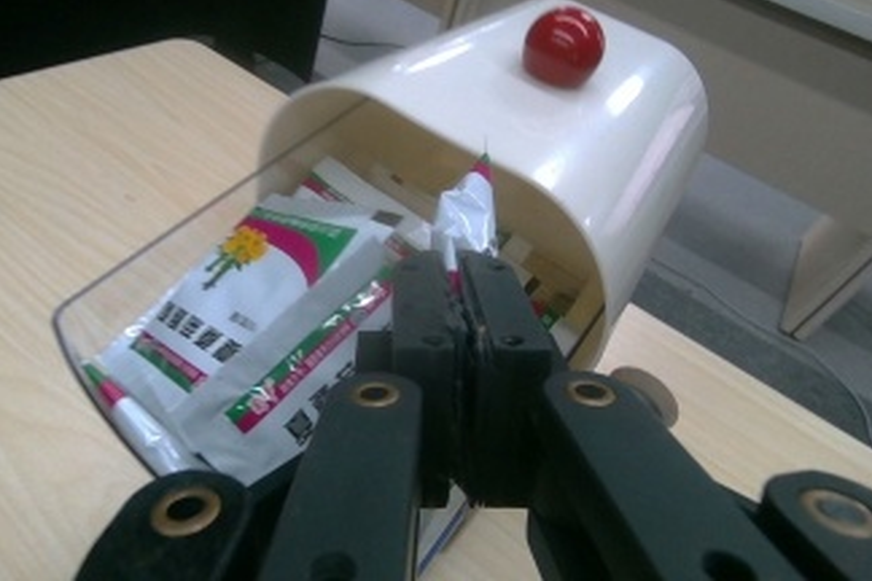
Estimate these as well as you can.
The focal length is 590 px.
required jaw opening for the red knob at [563, 44]	25 mm.
sensor-to-silvery packet at [466, 211] distance	136 mm.
